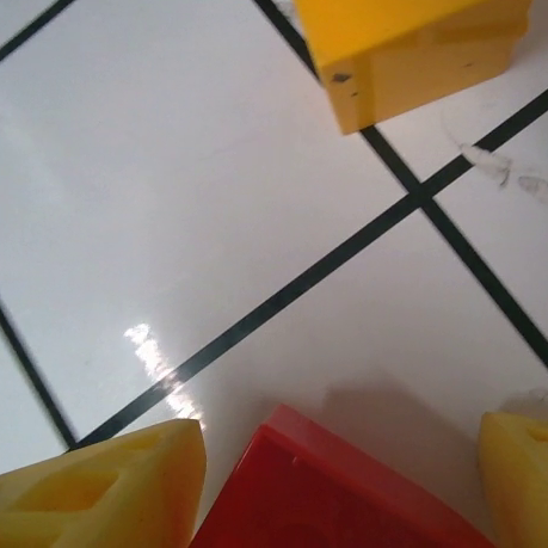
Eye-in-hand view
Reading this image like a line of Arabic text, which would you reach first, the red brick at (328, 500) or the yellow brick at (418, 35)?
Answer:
The yellow brick.
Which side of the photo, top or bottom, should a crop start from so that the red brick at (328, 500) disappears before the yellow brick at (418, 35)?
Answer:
Bottom.
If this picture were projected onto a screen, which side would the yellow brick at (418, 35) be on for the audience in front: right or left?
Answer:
Right.
